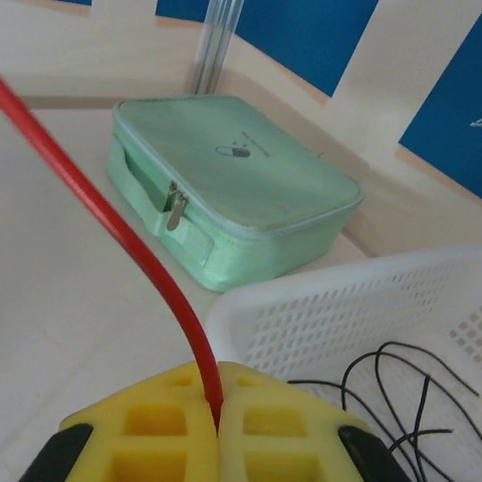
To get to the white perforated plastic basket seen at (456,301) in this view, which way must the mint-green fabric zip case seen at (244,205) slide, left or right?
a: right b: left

a

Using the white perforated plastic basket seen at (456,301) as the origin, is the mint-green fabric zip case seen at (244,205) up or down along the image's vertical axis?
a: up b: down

a

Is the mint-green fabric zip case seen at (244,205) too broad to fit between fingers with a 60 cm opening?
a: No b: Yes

a

